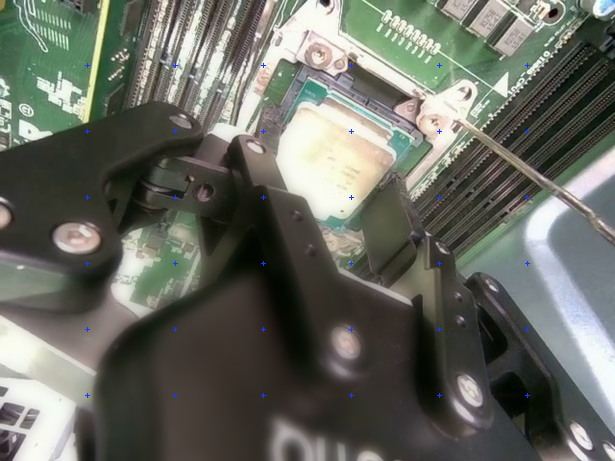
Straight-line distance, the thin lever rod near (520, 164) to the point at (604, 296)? about 64 mm
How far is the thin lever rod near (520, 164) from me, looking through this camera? about 106 mm
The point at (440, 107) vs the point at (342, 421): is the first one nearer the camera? no
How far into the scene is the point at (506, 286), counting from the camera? about 163 mm
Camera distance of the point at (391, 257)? about 134 mm
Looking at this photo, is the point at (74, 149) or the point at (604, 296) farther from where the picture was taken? the point at (604, 296)
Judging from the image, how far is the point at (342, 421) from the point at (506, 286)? about 130 mm
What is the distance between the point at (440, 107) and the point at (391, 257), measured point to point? about 55 mm
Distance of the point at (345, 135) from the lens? about 137 mm
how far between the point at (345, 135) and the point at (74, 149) about 88 mm
